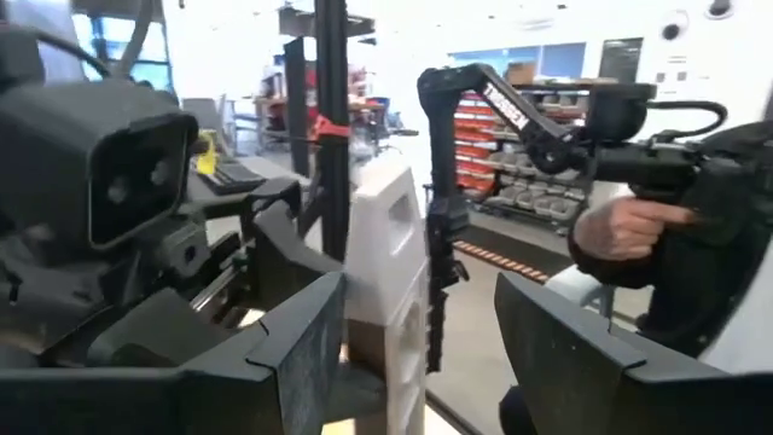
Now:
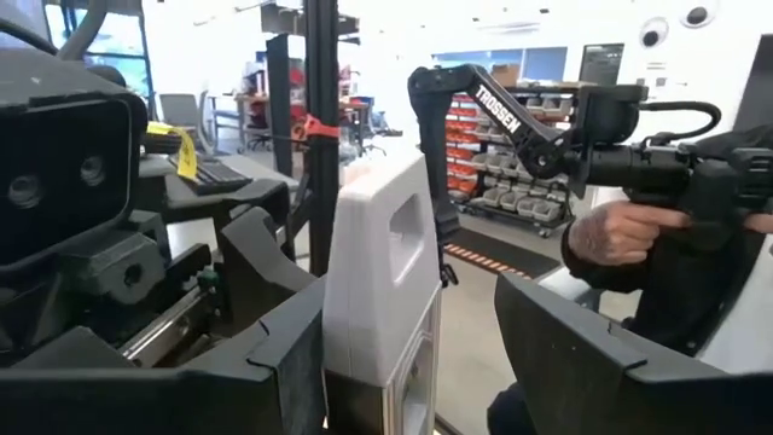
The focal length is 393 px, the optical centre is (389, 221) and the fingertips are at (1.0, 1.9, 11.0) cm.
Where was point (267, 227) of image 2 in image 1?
[287, 217]
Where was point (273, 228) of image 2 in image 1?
[291, 218]
